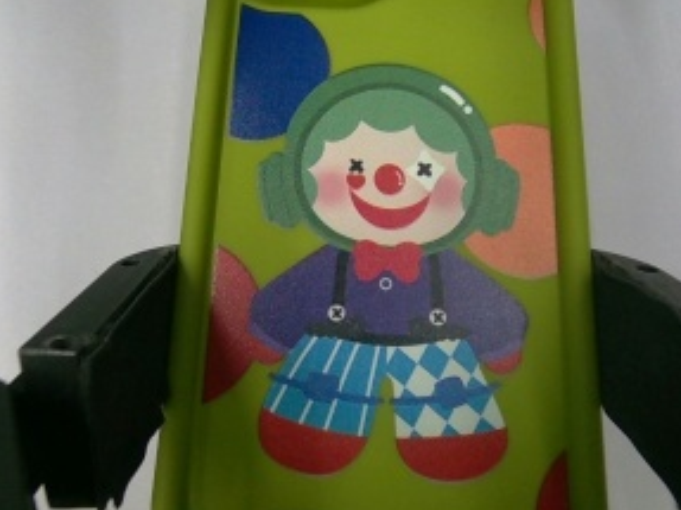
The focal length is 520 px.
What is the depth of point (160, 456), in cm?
7.9
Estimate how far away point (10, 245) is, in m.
0.165
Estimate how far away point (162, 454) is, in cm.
7.9
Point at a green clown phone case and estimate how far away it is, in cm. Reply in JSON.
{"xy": [385, 383], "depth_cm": 8.0}
